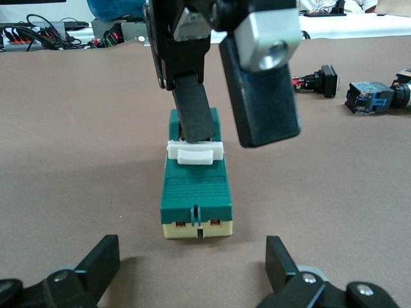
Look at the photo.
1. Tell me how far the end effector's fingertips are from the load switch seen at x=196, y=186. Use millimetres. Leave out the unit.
44
